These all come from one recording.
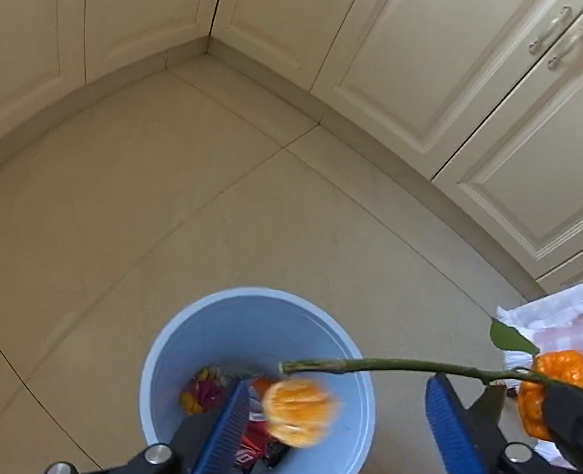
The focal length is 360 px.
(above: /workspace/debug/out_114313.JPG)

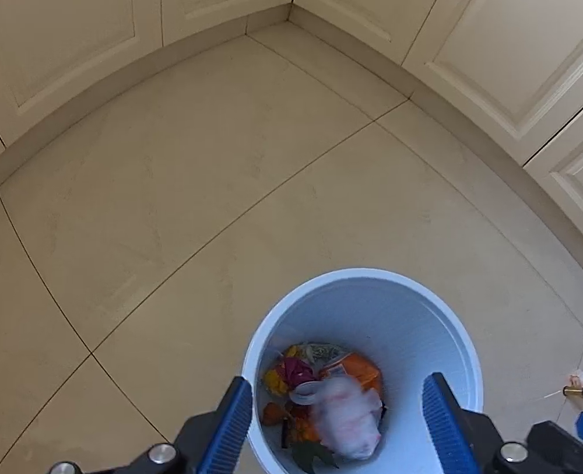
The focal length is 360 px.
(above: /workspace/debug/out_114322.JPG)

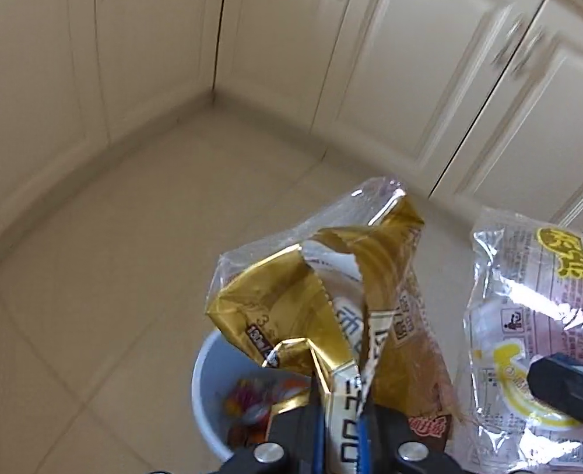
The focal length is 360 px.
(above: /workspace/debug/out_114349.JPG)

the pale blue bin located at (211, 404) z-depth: 16.1 inches
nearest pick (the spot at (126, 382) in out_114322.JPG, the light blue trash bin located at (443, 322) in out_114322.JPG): the light blue trash bin located at (443, 322) in out_114322.JPG
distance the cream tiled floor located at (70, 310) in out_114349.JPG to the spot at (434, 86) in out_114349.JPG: 39.3 inches
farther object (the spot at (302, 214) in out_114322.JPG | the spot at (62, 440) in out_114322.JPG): the spot at (302, 214) in out_114322.JPG
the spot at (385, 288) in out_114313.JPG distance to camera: 30.4 inches
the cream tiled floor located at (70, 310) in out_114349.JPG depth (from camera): 27.4 inches
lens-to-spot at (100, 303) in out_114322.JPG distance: 21.8 inches
